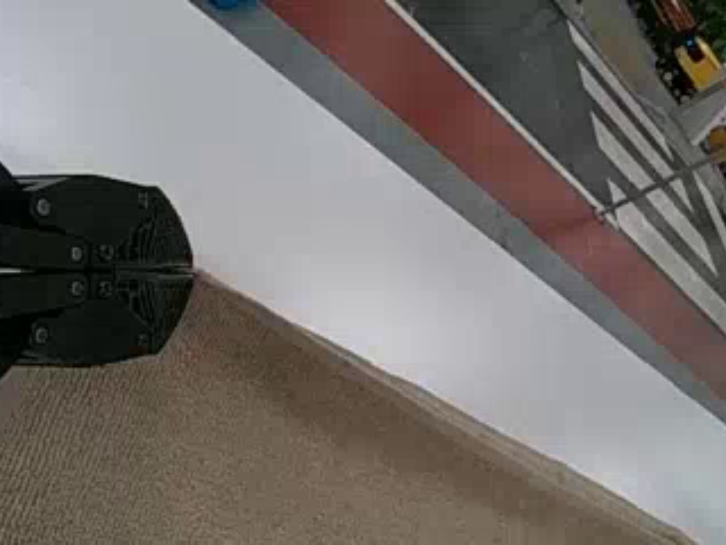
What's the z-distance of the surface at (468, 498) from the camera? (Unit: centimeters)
The camera is 32.2 cm from the surface at (468, 498).
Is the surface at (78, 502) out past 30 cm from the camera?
No
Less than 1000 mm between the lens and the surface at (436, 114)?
No
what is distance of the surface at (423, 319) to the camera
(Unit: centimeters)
38.1 cm from the camera.
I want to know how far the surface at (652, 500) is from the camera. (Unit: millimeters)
501 mm from the camera.
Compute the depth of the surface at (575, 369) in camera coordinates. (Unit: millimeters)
It's about 506 mm away.
